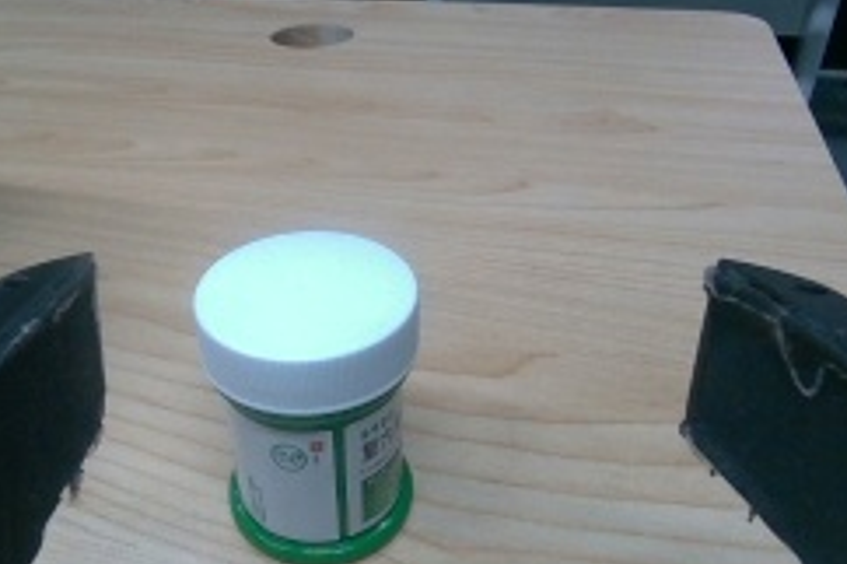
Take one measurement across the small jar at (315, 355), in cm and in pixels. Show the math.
True size ≈ 6.6 cm
Endpoints: (295, 233), (349, 561)
Apparent size = √((349 - 295)² + (561 - 233)²) = 332 px
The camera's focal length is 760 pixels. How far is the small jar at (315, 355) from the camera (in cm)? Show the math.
Depth = focal length × true size / apparent size = 760 × 6.6 / 332 = 15.1 cm
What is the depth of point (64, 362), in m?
0.083
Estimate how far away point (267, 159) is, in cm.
31.0
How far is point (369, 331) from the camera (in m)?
0.130
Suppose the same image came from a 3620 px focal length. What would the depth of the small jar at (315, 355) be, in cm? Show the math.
Depth = focal length × true size / apparent size = 3620 × 6.6 / 332 = 72.0 cm
